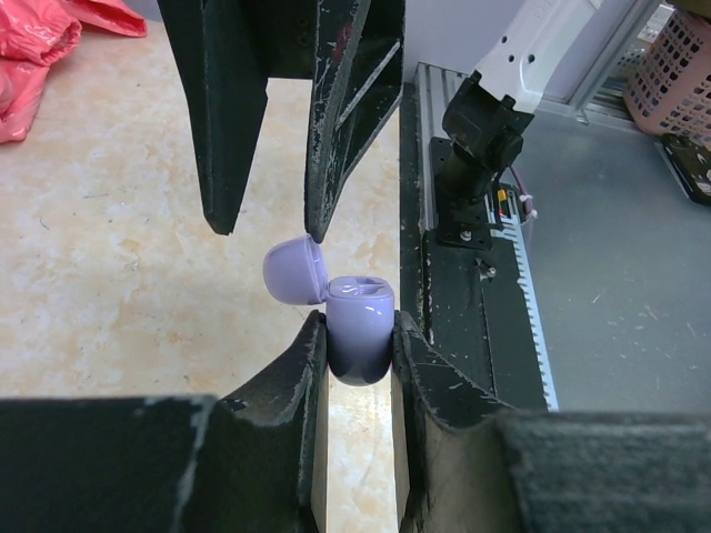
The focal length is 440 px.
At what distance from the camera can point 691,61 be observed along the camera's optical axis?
0.684m

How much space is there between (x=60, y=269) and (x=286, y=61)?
34.0cm

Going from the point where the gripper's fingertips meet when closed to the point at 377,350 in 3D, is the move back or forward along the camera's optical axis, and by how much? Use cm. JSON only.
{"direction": "back", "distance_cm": 2.7}

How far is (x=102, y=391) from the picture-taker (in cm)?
34.2

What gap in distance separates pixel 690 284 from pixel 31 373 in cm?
73.3

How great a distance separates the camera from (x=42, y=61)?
512mm

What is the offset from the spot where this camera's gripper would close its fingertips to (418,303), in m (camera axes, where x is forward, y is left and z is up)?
(0.316, -0.060, -0.020)

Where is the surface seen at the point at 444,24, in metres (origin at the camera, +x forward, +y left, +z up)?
(0.701, -0.136, 0.394)

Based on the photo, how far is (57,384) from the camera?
0.338 m

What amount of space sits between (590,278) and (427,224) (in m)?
0.213

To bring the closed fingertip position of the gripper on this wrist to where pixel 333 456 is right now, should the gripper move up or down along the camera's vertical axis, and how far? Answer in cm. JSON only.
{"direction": "down", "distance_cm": 13.6}

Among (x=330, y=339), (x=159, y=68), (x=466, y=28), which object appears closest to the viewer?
(x=330, y=339)

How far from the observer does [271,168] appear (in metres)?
0.531

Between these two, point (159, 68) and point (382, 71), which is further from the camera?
point (159, 68)

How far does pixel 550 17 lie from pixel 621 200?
14.06 inches

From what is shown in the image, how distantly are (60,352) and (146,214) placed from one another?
6.32 inches

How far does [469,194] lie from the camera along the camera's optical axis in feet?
1.779

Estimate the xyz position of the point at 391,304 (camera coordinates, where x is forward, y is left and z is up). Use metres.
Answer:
(0.124, -0.009, -0.011)

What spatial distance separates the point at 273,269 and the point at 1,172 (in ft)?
1.559

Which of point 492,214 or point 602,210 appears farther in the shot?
point 602,210

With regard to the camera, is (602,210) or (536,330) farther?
(602,210)

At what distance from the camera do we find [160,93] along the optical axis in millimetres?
567

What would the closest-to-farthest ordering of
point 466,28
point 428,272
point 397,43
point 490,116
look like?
point 397,43 → point 490,116 → point 428,272 → point 466,28

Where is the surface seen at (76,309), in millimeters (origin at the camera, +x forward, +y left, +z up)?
(376, 250, -37)

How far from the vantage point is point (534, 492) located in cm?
3.0

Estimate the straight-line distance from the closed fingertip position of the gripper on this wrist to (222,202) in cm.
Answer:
6.2

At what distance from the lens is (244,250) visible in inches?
17.77
